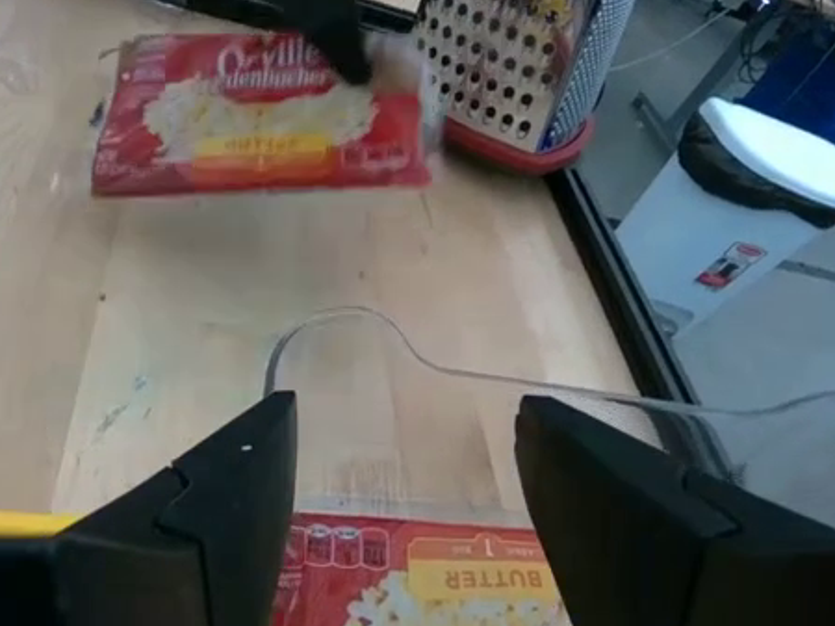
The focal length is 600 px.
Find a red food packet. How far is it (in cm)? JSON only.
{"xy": [238, 116], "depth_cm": 27.8}
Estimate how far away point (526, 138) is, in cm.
40.8
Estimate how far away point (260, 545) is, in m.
0.079
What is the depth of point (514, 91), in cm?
39.4
